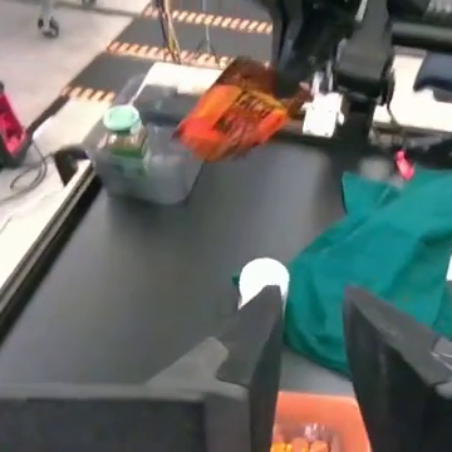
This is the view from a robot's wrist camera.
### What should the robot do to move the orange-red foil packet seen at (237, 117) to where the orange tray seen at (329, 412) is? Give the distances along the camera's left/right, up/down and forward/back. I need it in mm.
77 to the right / 248 down / 33 forward

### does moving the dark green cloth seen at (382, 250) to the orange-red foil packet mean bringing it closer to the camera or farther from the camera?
closer

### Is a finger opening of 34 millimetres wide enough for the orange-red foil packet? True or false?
false

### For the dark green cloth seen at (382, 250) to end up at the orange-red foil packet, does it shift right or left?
left

